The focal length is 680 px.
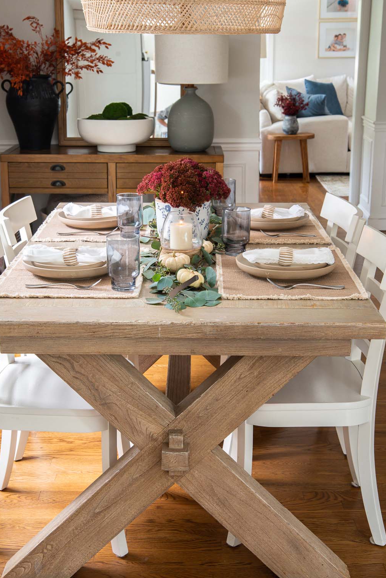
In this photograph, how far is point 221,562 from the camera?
1860 mm

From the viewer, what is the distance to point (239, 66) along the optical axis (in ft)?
14.0

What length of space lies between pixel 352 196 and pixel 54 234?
3930 mm

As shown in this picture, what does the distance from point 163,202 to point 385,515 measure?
1.16m

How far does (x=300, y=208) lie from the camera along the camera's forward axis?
8.50 feet

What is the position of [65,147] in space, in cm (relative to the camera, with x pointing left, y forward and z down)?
(80, 422, -88)

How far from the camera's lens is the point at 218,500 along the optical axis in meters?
1.75

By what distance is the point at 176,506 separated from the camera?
212 centimetres

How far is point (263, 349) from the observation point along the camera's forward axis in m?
1.59

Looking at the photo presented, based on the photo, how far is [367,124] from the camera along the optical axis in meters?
5.37

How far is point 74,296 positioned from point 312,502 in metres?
1.02

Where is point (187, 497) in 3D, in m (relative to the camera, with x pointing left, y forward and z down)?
(0.02, 2.16, 0.66)

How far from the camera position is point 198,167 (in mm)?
2093

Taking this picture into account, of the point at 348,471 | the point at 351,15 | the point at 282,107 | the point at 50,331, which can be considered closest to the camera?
the point at 50,331

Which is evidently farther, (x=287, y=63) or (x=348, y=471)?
(x=287, y=63)

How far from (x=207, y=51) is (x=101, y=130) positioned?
76 centimetres

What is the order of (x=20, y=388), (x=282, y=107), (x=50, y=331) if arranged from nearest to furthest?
(x=50, y=331)
(x=20, y=388)
(x=282, y=107)

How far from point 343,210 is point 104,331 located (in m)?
1.31

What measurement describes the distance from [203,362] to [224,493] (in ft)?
4.57

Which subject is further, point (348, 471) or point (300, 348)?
point (348, 471)

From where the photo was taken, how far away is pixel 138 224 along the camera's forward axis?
230 centimetres

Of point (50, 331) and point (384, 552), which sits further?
point (384, 552)

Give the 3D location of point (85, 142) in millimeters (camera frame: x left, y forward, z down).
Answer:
(685, 4308, -933)
